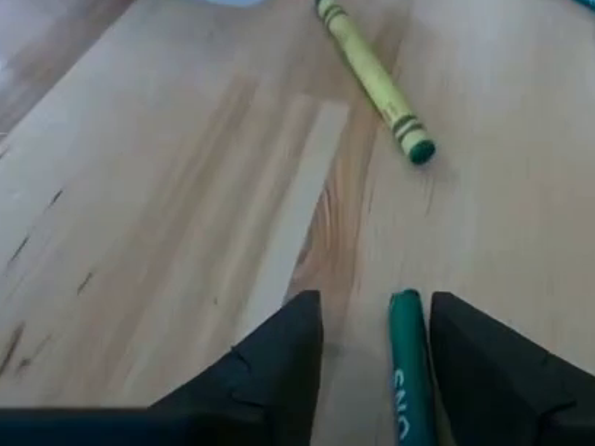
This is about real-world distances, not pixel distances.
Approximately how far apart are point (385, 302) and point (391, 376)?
0.020m

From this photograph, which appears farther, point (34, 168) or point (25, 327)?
point (34, 168)

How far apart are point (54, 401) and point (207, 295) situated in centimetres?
3.9

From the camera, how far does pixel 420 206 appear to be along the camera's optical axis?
141 millimetres

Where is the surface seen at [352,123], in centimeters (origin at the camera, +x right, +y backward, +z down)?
(1.9, -15.8, -3.3)

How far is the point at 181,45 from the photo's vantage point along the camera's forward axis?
170 mm

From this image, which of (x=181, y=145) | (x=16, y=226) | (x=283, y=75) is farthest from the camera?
(x=283, y=75)

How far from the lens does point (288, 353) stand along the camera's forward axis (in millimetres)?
74

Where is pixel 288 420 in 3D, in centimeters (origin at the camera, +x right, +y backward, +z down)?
(-0.1, -7.1, 3.0)

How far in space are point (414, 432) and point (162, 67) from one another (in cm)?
13.5

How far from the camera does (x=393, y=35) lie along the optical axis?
18.8 cm

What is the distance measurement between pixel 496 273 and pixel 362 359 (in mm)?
48

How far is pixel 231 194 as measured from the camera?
5.38 inches

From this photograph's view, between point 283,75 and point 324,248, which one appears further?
point 283,75

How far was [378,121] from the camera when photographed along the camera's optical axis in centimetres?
16.0

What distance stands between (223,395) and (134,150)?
0.321 feet

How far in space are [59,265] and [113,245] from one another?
0.013 metres

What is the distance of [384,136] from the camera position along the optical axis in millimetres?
156

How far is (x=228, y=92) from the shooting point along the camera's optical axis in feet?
0.523

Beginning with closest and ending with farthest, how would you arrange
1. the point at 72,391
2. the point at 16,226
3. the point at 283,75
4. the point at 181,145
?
the point at 72,391 → the point at 16,226 → the point at 181,145 → the point at 283,75

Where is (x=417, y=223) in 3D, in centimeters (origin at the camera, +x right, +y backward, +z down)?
(3.6, -13.8, 0.0)

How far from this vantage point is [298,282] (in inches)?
4.84

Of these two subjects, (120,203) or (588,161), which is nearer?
(120,203)
